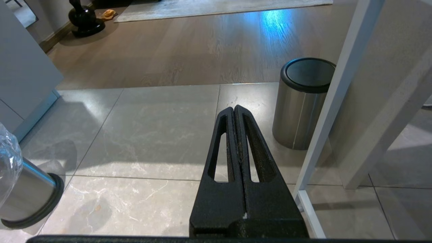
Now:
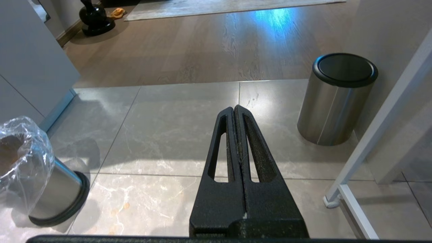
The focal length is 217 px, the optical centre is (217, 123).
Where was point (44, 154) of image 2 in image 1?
[11, 158]
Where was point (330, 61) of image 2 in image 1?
[298, 66]
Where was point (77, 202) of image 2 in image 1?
[49, 204]
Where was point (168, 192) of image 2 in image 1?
[139, 195]
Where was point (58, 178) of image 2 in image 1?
[29, 180]
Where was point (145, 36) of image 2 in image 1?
[133, 38]
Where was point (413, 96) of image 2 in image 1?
[371, 102]
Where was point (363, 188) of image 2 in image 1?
[331, 193]
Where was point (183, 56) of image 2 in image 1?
[167, 58]
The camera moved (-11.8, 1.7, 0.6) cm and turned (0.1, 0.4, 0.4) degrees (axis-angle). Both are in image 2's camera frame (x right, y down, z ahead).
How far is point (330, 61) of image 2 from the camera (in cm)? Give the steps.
In image 1: (298, 66)
Lens distortion: small
Without the rotation = (298, 66) rotated by (-0.1, -0.4, -0.4) degrees = (296, 66)
Disparity in x = 296 - 330 = -34 px
Pixels from centre = 296 - 217 = 79 px
Depth = (focal length × move right - pixels from centre × move ahead) / disparity = (217 × (-11.8) - 79 × 0.6) / (-34) = (-2560.6 - 47.4) / (-34) = -2608 / (-34) = 76.7 cm
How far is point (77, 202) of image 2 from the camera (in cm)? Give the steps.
In image 1: (49, 204)
Lens distortion: small
Without the rotation = (49, 204) rotated by (-0.1, -0.4, -0.4) degrees = (47, 206)
Disparity in x = 47 - 77 = -30 px
Pixels from centre = 47 - 217 = -170 px
Depth = (focal length × move right - pixels from centre × move ahead) / disparity = (217 × (-11.8) - (-170) × 0.6) / (-30) = (-2560.6 - (-102)) / (-30) = -2458.6 / (-30) = 82.0 cm
